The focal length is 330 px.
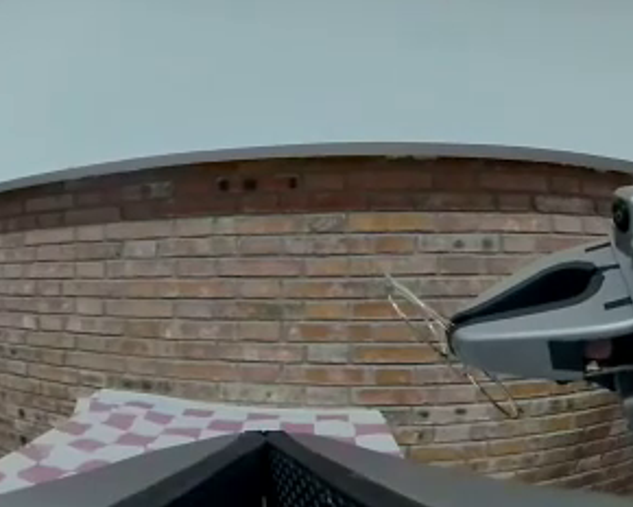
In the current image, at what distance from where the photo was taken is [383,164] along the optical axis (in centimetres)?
90.8

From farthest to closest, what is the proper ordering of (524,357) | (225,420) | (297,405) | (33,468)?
(297,405)
(225,420)
(33,468)
(524,357)

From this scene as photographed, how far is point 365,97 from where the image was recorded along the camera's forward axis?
30.26 inches

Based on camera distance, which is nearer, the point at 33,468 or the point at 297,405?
the point at 33,468

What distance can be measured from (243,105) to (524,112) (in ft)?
2.35

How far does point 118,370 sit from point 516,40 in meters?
1.50

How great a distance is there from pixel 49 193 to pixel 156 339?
25.19 inches

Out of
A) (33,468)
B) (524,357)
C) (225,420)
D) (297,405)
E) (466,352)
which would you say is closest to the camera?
(524,357)

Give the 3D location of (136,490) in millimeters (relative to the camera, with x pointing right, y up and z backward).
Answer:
(-41, -57, -61)

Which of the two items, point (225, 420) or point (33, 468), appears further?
point (225, 420)

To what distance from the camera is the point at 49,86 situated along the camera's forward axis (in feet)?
2.51

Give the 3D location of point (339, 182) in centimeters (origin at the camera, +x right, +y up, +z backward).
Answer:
(6.5, 19.4, -90.3)

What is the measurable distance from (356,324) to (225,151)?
56.4cm

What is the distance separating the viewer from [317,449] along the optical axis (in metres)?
0.10

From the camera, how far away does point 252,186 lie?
0.90 m

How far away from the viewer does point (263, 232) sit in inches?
35.18

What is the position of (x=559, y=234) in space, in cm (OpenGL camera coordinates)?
(73.2, 6.0, -90.7)

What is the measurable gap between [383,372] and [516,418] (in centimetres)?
45.4

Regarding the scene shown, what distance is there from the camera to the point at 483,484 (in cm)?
7.0

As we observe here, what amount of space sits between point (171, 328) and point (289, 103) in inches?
27.26

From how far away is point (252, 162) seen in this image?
90.3 centimetres

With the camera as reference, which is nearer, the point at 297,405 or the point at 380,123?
the point at 380,123

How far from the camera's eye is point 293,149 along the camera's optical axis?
795mm
